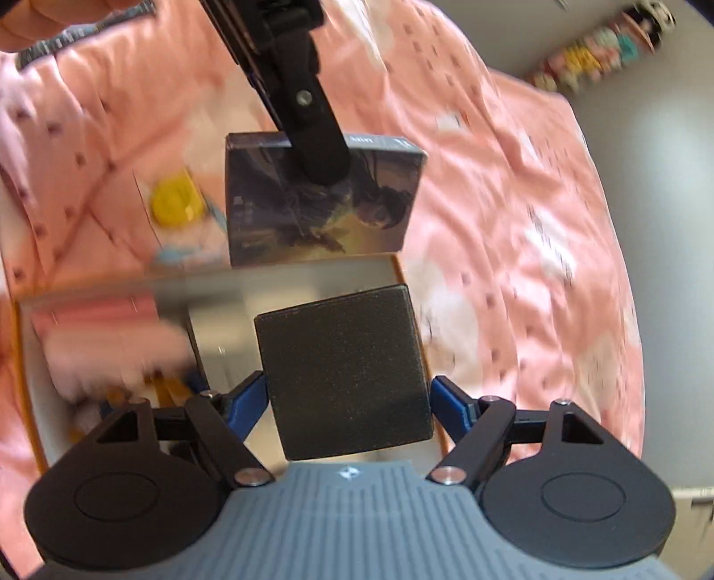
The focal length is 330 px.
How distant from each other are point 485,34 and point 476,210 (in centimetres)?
152.0

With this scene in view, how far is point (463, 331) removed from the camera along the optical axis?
415 mm

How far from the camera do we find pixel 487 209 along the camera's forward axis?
50.9 cm

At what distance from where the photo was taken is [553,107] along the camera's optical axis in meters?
0.78

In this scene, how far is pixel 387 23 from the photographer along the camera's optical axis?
0.41m

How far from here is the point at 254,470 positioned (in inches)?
2.25

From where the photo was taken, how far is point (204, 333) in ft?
0.91

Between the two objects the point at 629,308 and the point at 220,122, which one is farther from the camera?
the point at 629,308

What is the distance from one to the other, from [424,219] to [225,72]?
0.31 metres

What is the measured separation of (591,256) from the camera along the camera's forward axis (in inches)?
22.01

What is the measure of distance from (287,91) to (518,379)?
0.51 meters

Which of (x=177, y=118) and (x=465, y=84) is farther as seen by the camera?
(x=465, y=84)

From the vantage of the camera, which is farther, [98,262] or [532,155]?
[532,155]

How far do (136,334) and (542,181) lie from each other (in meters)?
0.72

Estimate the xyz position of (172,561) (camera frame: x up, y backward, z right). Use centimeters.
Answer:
(-3.9, -3.3, -2.6)

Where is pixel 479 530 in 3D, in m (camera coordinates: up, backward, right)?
(-0.036, -0.040, 0.020)

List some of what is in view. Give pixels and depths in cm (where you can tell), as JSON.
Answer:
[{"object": "pink bedspread", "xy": [512, 222], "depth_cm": 55.9}, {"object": "yellow disc", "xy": [176, 203], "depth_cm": 30.0}, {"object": "orange-rimmed open box", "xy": [31, 401]}, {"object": "black foam block", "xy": [344, 374], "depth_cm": 12.2}, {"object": "photo card box", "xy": [321, 201], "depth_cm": 11.7}]

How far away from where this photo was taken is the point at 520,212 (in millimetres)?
572
